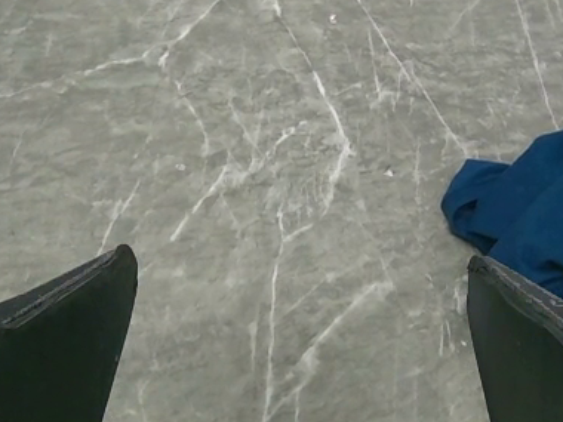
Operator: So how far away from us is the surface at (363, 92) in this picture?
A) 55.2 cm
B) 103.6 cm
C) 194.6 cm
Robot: A
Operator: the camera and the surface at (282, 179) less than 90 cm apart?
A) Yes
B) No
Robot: A
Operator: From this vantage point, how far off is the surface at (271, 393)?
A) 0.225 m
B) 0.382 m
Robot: B
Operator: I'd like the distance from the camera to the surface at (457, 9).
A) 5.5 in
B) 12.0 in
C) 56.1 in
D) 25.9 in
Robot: D
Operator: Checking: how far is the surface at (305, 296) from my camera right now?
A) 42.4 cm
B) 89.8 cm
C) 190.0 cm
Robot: A
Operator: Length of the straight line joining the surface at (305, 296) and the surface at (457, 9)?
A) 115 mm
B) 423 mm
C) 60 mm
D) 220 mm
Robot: B
